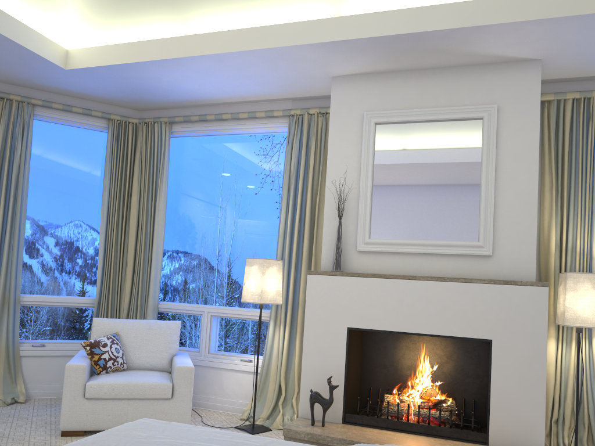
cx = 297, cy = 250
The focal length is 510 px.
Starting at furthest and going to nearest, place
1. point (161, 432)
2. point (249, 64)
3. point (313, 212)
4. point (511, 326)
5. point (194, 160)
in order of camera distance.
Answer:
point (194, 160) → point (313, 212) → point (249, 64) → point (511, 326) → point (161, 432)

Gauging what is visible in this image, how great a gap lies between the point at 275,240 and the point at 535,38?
2252 millimetres

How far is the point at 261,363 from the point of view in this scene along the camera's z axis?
13.1ft

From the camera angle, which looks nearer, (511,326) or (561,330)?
(511,326)

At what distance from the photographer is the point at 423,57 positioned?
127 inches

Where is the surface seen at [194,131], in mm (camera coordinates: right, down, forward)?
(-883, -1021, 4407)

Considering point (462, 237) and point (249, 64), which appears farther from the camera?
point (249, 64)

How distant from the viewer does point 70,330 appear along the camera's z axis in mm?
4286

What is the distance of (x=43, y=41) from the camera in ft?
11.7

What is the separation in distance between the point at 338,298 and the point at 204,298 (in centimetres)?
142

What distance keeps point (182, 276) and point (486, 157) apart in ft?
8.51

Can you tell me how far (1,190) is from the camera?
4055 mm

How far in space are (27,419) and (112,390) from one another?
777 millimetres

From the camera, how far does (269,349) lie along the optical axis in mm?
3901

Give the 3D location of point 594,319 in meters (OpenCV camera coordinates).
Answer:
(1.70, 0.40, 2.96)

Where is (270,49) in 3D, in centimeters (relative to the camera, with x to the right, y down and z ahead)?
(-17, -127, 324)

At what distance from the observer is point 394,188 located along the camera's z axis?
3375 millimetres

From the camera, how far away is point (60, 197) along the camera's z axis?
4.35 metres

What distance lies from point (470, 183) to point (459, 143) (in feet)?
0.88

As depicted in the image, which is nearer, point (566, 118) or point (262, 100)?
point (566, 118)

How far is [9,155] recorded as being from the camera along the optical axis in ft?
13.3

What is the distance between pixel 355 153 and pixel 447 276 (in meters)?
1.02

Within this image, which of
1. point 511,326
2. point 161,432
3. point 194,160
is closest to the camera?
point 161,432
